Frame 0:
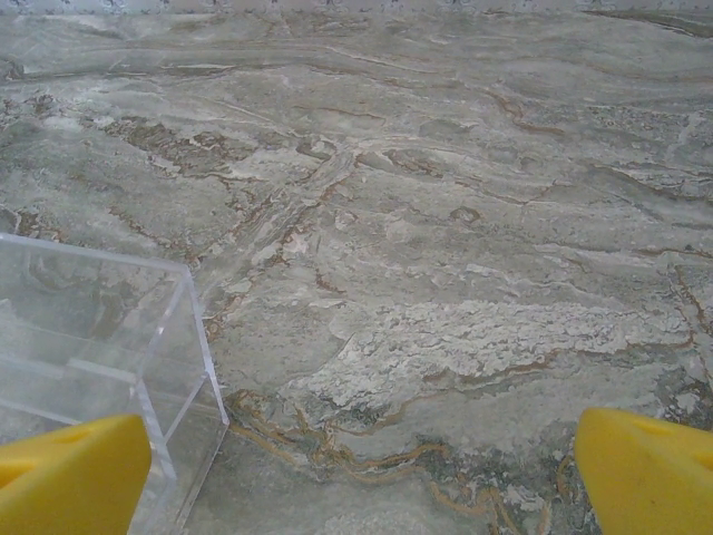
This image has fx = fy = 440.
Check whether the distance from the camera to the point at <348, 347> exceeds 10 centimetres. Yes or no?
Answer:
yes
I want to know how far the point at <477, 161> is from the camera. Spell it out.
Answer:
twenty-five centimetres
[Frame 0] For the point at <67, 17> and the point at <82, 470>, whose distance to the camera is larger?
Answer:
the point at <67, 17>
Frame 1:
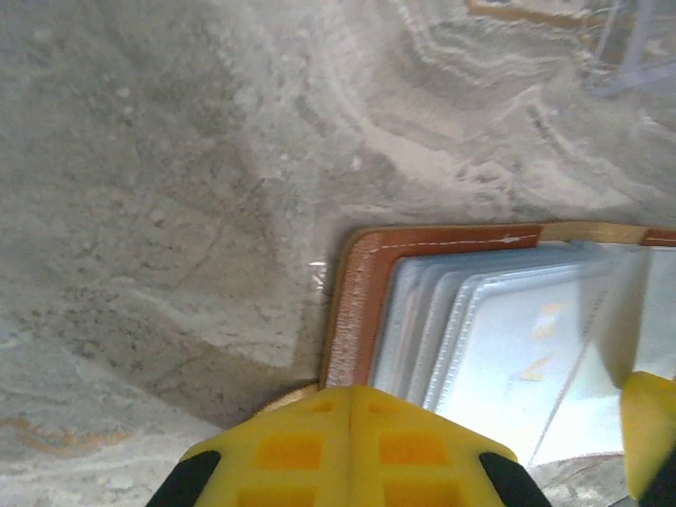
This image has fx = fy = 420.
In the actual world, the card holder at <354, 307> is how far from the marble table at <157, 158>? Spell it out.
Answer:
five centimetres
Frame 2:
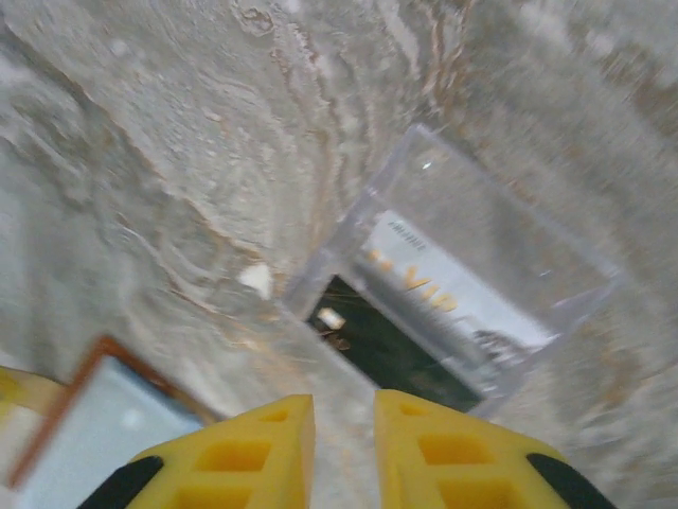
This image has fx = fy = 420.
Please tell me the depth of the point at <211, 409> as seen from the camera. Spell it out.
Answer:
twenty-four centimetres
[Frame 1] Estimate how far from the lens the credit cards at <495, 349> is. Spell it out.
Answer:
eleven centimetres
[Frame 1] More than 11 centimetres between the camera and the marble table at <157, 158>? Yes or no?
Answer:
no
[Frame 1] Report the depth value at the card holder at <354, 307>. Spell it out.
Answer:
nine centimetres
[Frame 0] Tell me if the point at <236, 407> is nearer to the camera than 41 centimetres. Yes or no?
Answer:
yes
